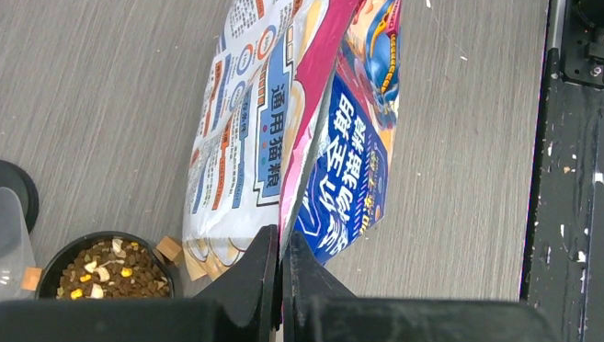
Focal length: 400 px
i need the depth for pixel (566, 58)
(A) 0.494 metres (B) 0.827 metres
A
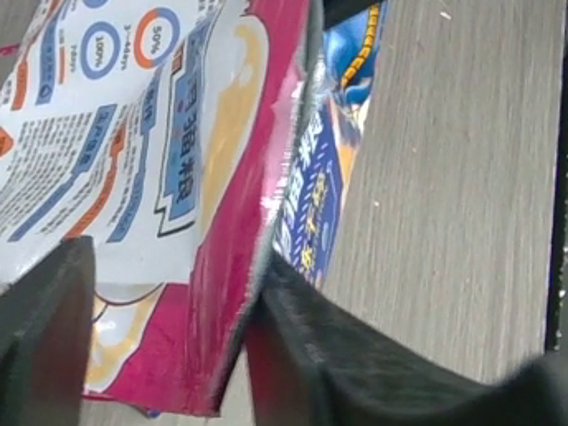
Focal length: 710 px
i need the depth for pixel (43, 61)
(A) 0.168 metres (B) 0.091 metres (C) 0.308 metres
C
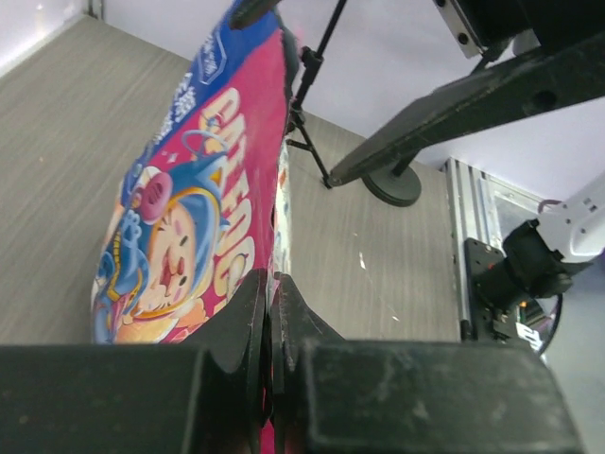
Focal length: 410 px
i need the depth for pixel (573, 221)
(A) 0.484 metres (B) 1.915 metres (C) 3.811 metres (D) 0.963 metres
A
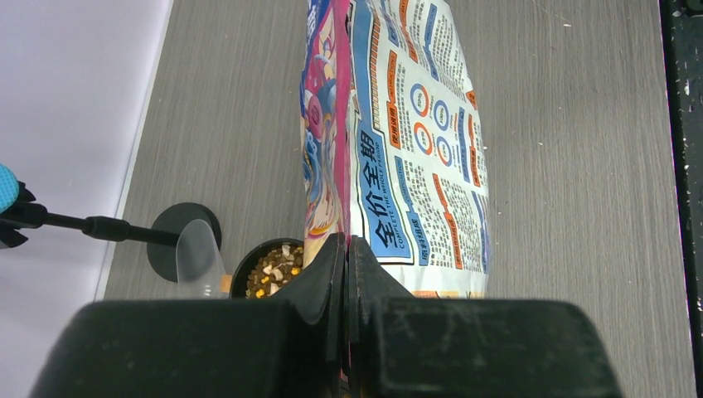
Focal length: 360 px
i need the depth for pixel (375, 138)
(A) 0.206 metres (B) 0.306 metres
A
